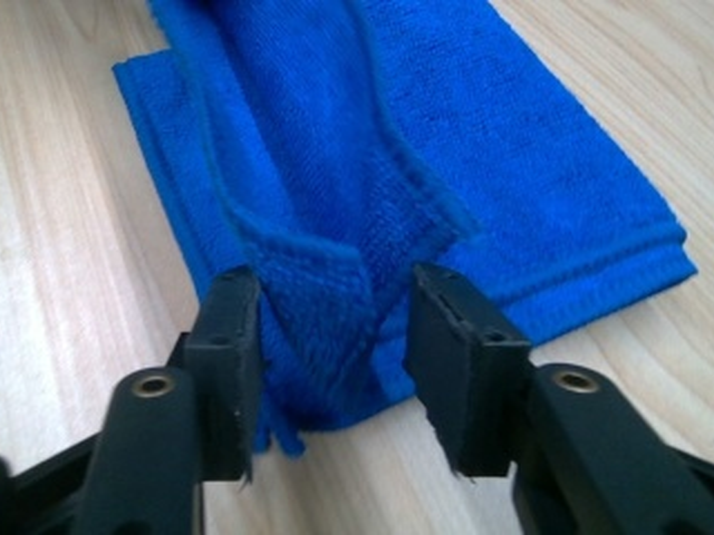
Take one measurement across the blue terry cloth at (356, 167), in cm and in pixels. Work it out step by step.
Real size ≈ 13.6 cm
Endpoints: (181, 245), (554, 80)
Size in the image = √((554 − 181)² + (245 − 80)²) = 408 px
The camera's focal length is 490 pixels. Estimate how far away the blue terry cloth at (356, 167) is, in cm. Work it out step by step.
Distance from the camera = focal length × real size ÷ size in the image = 490 × 13.6 ÷ 408 = 16.3 cm
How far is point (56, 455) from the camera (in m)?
0.065
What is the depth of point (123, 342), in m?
0.138
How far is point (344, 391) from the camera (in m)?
0.103
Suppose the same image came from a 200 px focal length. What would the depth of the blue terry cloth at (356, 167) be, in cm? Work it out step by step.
Distance from the camera = focal length × real size ÷ size in the image = 200 × 13.6 ÷ 408 = 6.7 cm
